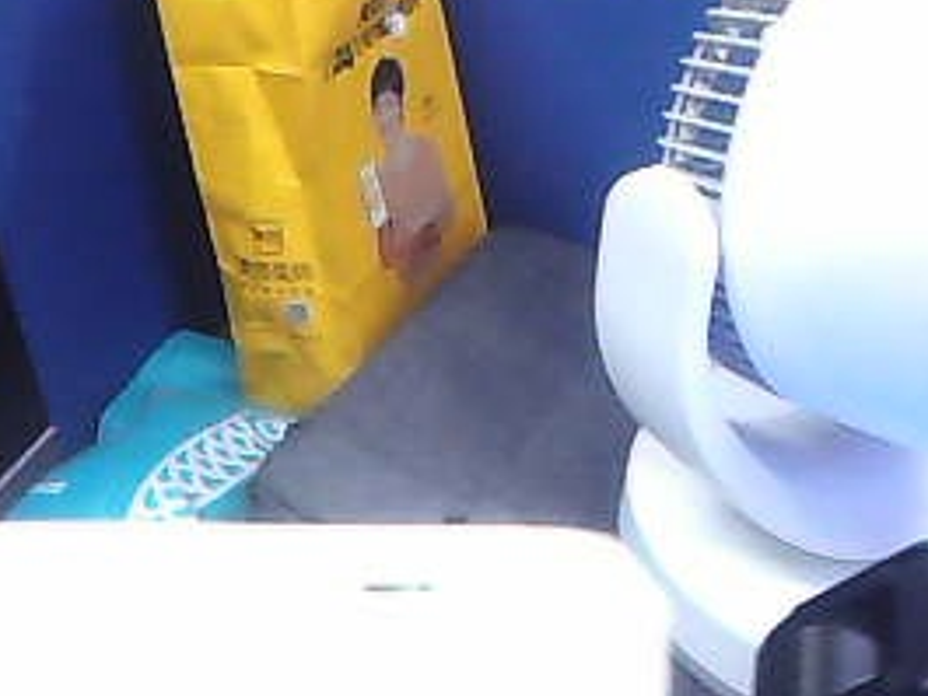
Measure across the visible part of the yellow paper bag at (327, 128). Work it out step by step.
Real size: about 16.2 cm
Edges: (189, 159), (462, 98)
Size in pixels = sqrt((462 - 189)^2 + (159 - 98)^2) = 280 px
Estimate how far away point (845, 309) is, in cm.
51.9
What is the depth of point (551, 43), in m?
0.881
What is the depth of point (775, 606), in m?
0.636
